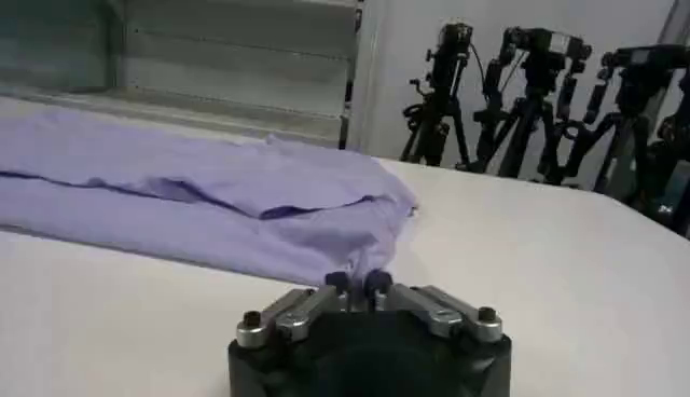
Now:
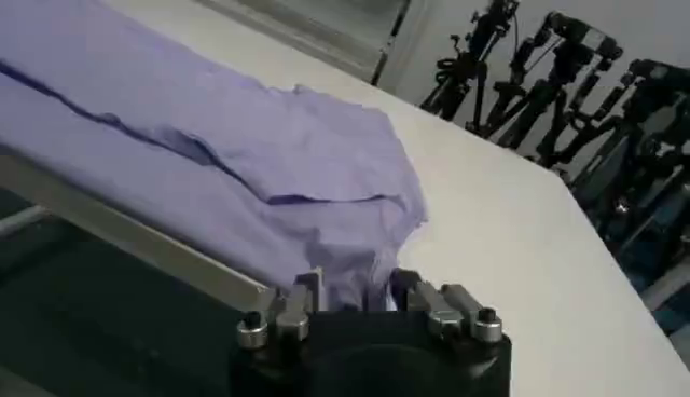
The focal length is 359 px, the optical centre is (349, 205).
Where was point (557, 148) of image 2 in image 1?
[560, 163]
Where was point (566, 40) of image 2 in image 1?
[531, 52]
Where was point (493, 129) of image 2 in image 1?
[485, 162]
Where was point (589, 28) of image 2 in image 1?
[551, 33]
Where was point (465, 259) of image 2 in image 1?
out of view
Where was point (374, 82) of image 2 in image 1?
[342, 147]
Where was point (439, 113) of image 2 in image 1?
[422, 162]
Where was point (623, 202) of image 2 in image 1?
[662, 200]
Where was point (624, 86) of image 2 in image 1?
[605, 82]
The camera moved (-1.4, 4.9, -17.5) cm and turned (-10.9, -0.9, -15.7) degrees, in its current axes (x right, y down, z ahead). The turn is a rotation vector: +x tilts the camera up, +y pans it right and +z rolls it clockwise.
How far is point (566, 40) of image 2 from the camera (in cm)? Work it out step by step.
In image 1: (531, 52)
Lens distortion: small
With the camera's turn undone = (531, 52) rotated by (10.9, 0.9, 15.7) degrees = (604, 27)
Shift in x = 604 - 566 = 38 px
Pixels from centre = 604 - 349 = 255 px
Depth = (focal length · move right - pixels from centre · move ahead) / shift = (359 · (-1.4) - 255 · (-17.5)) / 38 = (-502.6 - (-4462.5)) / 38 = 3959.9 / 38 = 104.2 cm
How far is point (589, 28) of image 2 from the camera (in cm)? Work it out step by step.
In image 1: (551, 33)
Lens distortion: small
With the camera's turn undone = (551, 33) rotated by (10.9, 0.9, 15.7) degrees = (633, 11)
Shift in x = 633 - 589 = 44 px
Pixels from centre = 633 - 349 = 284 px
Depth = (focal length · move right - pixels from centre · move ahead) / shift = (359 · (-1.4) - 284 · (-17.5)) / 44 = (-502.6 - (-4970)) / 44 = 4467.4 / 44 = 101.5 cm
